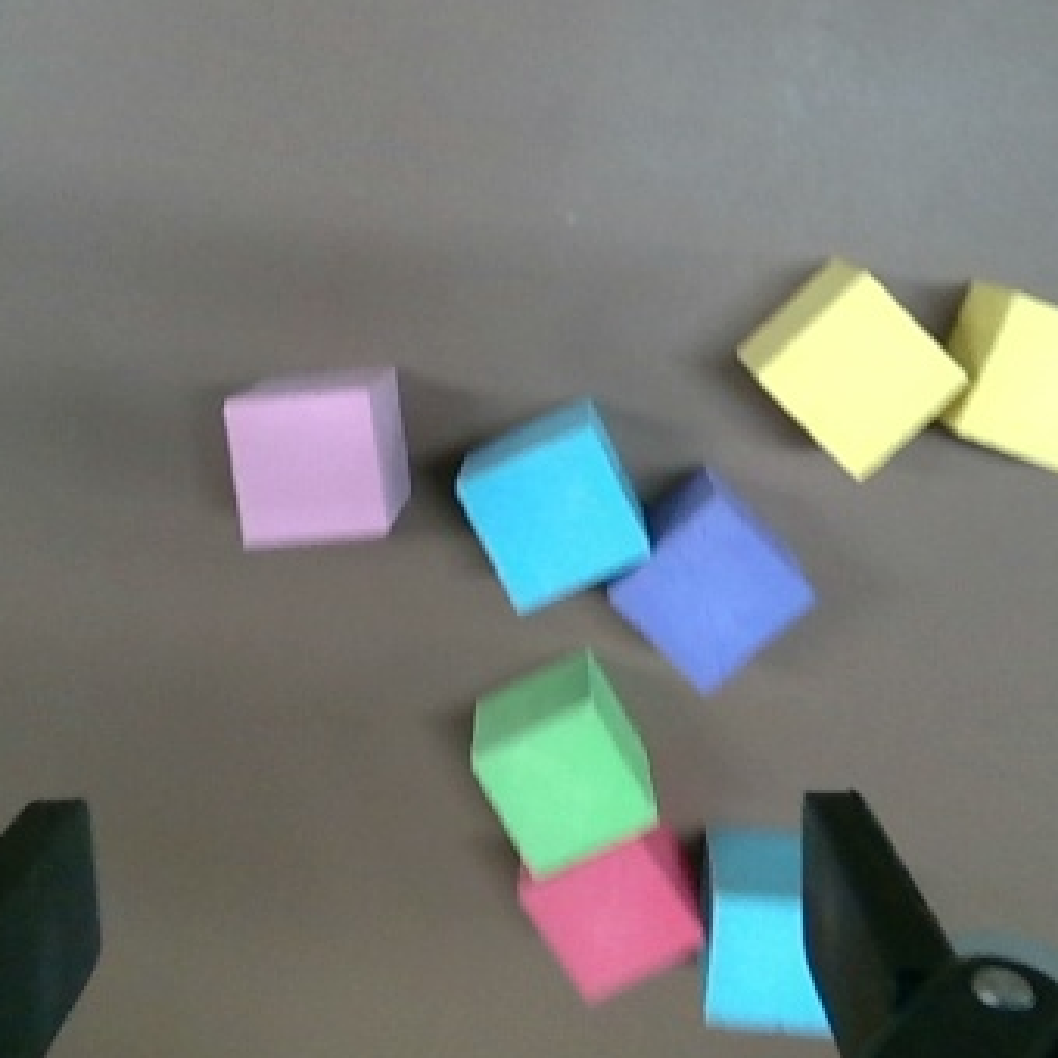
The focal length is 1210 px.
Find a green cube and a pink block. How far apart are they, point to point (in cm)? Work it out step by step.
Green cube: pixel (561, 757), depth ≈ 50.0 cm
Pink block: pixel (617, 913), depth ≈ 51.2 cm
Gap in the image plane ≈ 7.5 cm
Depth gap = 51.2 - 50.0 = 1.2 cm
Straight-line distance = √(gap in the image plane² + depth gap²) = √(7.5² + 1.2²) = 7.6 cm
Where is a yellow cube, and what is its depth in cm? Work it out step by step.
Pixel: (844, 359)
Edge pixels: (798, 419), (906, 316)
Span in the image = √((906 - 798)² + (419 - 316)²) = 149 px
Real span ≈ 5.7 cm
Depth = focal length × real span / span in the image = 1210 × 5.7 / 149 = 46.3 cm
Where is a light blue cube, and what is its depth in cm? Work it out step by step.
Pixel: (546, 493)
Edge pixels: (480, 540), (622, 476)
Span in the image = √((622 - 480)² + (540 - 476)²) = 156 px
Real span ≈ 6.3 cm
Depth = focal length × real span / span in the image = 1210 × 6.3 / 156 = 48.9 cm
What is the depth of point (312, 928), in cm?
58.3
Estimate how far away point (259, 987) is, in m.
0.59
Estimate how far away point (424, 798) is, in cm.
56.9
